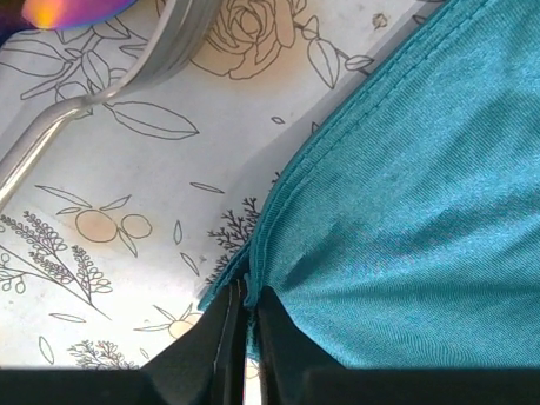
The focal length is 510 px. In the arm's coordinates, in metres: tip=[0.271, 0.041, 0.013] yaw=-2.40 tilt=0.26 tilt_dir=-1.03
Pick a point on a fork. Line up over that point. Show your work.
Fork: pixel (190, 10)
Spot straight below the gripper: (249, 290)
Gap right in the image: about -0.011 m
Gap up in the image: about 0.082 m
Image right, in the arm's axes = (cos(yaw), sin(yaw)) = (cos(-2.40), sin(-2.40)) = (-0.737, -0.675)
Image up, in the arm's axes = (-sin(yaw), cos(yaw)) = (0.675, -0.737)
Move = gap right * image right + gap up * image up = -0.011 * (-0.737, -0.675) + 0.082 * (0.675, -0.737) = (0.063, -0.053) m
Goal = tip + move = (0.271, 0.041) + (0.063, -0.053) = (0.334, -0.012) m
Length of the move = sqrt(0.063^2 + (-0.053)^2) = 0.082 m
Lined up before moving (within 0.02 m)? 0.082 >= 0.02, so no
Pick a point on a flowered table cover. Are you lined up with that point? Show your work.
Flowered table cover: pixel (117, 233)
Spot straight below the gripper: (249, 290)
Gap right in the image: about -0.036 m
Gap up in the image: about 0.018 m
Image right, in the arm's axes = (cos(yaw), sin(yaw)) = (cos(-2.40), sin(-2.40)) = (-0.737, -0.675)
Image up, in the arm's axes = (-sin(yaw), cos(yaw)) = (0.675, -0.737)
Move = gap right * image right + gap up * image up = -0.036 * (-0.737, -0.675) + 0.018 * (0.675, -0.737) = (0.039, 0.011) m
Goal = tip + move = (0.271, 0.041) + (0.039, 0.011) = (0.310, 0.052) m
Length of the move = sqrt(0.039^2 + 0.011^2) = 0.041 m
Lined up (within 0.02 m)? 0.041 >= 0.02, so no
